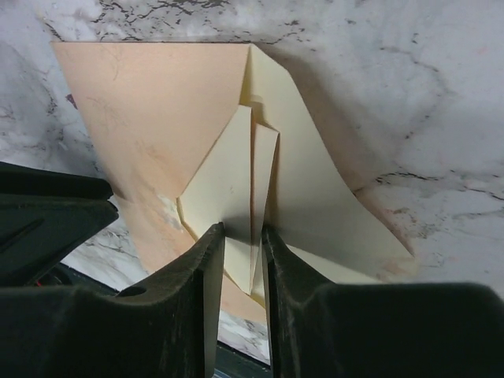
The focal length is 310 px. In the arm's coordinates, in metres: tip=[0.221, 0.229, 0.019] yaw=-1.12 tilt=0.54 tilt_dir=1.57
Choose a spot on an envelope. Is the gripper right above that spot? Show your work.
Envelope: pixel (205, 137)
Where the gripper would land: (243, 229)
Error right in the image ≈ -0.017 m
Error up in the image ≈ 0.045 m
Image right, in the arm's axes = (cos(yaw), sin(yaw)) = (cos(-1.12), sin(-1.12)) = (0.436, -0.900)
Image up, in the arm's axes = (-sin(yaw), cos(yaw)) = (0.900, 0.436)
Move = error right × image right + error up × image up = -0.017 × (0.436, -0.900) + 0.045 × (0.900, 0.436) = (0.033, 0.035) m
Goal = tip + move = (0.221, 0.229) + (0.033, 0.035) = (0.254, 0.264) m
Length of the move = √(0.033² + 0.035²) = 0.048 m
Lined up (within 0.02 m)? 0.048 ≥ 0.02, so no
